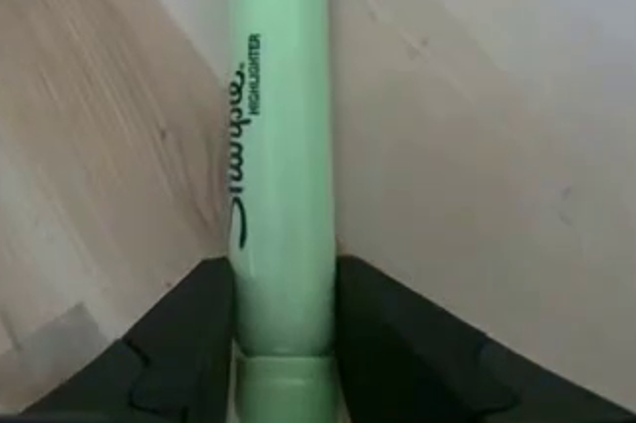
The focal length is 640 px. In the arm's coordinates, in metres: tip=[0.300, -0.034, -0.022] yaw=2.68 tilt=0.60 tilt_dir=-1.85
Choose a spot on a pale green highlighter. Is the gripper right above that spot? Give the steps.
Pale green highlighter: at (276, 115)
Where the gripper would land: (287, 290)
Error right in the image ≈ 0.000 m
Error up in the image ≈ 0.025 m
Image right, in the arm's axes = (cos(yaw), sin(yaw)) = (cos(2.68), sin(2.68)) = (-0.895, 0.445)
Image up, in the arm's axes = (-sin(yaw), cos(yaw)) = (-0.445, -0.895)
Move = error right × image right + error up × image up = 0.000 × (-0.895, 0.445) + 0.025 × (-0.445, -0.895) = (-0.011, -0.022) m
Target = tip + move = (0.300, -0.034) + (-0.011, -0.022) = (0.289, -0.056) m
Length of the move = √((-0.011)² + (-0.022)²) = 0.025 m
Lined up (within 0.02 m)? 0.025 ≥ 0.02, so no
